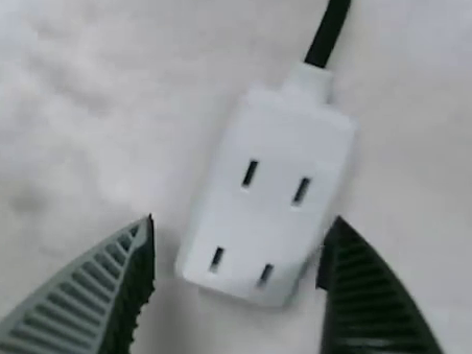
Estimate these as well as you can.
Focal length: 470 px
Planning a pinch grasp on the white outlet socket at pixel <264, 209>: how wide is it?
Approx. 0.033 metres.
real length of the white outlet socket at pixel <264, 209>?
Approx. 0.066 metres.
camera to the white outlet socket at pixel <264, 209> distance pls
Approx. 0.124 metres.
